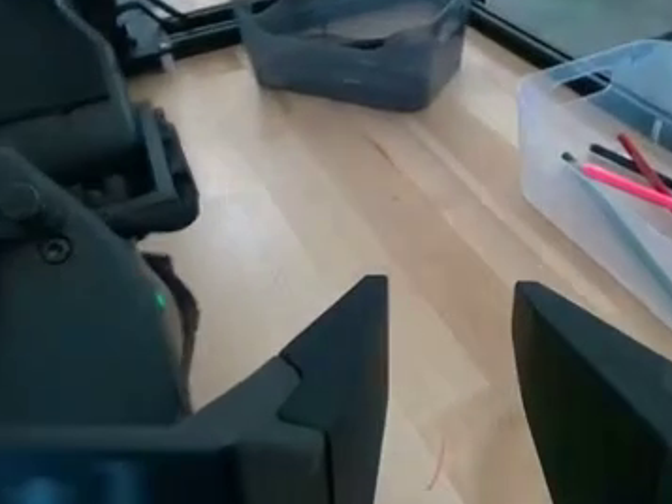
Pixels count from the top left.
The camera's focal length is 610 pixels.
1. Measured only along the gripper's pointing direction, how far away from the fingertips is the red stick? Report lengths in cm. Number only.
31.2
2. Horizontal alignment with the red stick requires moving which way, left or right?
right
